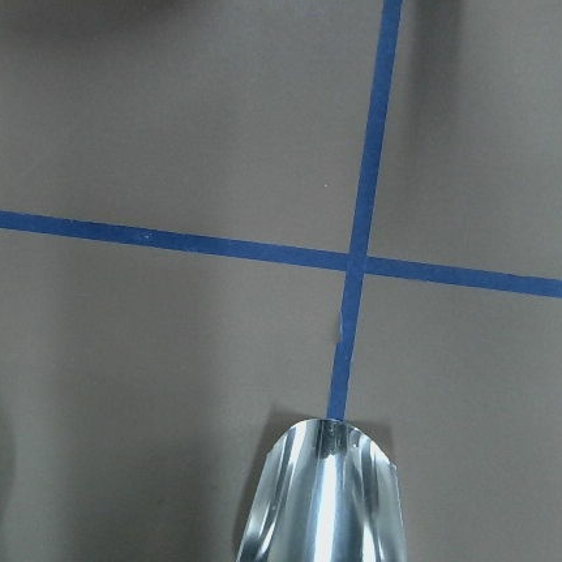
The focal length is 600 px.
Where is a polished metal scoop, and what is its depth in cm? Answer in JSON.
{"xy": [327, 502], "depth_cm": 32.3}
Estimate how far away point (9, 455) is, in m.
0.347
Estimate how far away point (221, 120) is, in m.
0.333
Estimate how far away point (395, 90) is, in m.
0.330
